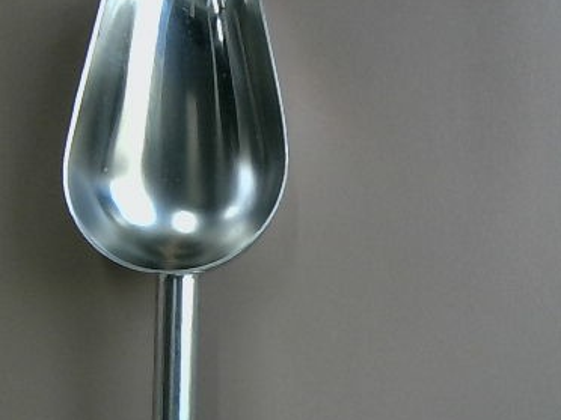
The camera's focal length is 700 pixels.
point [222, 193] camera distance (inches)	12.4
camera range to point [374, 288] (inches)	13.2
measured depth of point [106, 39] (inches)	12.7
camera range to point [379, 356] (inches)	13.1
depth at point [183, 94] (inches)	12.7
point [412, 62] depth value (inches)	13.1
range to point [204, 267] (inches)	11.7
